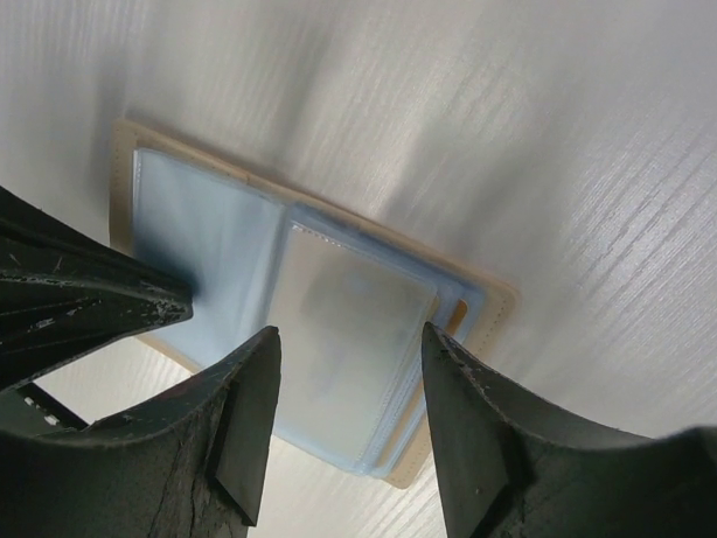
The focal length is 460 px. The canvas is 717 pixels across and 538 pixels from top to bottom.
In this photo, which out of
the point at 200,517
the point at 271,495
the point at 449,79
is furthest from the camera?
the point at 271,495

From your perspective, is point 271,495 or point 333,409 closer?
point 333,409

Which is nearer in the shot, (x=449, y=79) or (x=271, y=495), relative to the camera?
(x=449, y=79)

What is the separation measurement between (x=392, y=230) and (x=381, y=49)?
5.7 centimetres

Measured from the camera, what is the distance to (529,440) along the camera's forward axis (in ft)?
0.203

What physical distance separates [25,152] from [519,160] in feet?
0.694

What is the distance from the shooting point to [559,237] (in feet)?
0.454

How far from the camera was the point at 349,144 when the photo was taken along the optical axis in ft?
0.498

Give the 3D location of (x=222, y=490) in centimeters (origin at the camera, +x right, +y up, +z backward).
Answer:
(-2.4, -4.0, -8.1)

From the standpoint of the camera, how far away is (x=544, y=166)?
0.133 meters

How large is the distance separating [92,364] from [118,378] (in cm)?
1.8

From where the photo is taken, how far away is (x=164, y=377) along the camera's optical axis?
22.7 centimetres

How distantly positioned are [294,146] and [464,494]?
11.9cm

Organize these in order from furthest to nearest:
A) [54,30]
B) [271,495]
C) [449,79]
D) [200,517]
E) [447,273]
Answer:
[271,495]
[54,30]
[447,273]
[449,79]
[200,517]

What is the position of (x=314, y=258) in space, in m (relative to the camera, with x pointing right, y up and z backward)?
(-0.016, 0.004, -0.169)

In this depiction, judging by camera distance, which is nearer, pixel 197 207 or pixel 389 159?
pixel 389 159

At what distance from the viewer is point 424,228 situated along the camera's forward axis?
0.153 meters

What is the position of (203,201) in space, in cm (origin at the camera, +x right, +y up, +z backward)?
(-6.1, 2.7, -18.0)

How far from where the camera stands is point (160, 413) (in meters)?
0.078

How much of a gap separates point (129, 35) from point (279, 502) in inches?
8.59

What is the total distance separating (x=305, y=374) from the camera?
0.184 m

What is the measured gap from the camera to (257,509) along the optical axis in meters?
0.111

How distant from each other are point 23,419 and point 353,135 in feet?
0.932
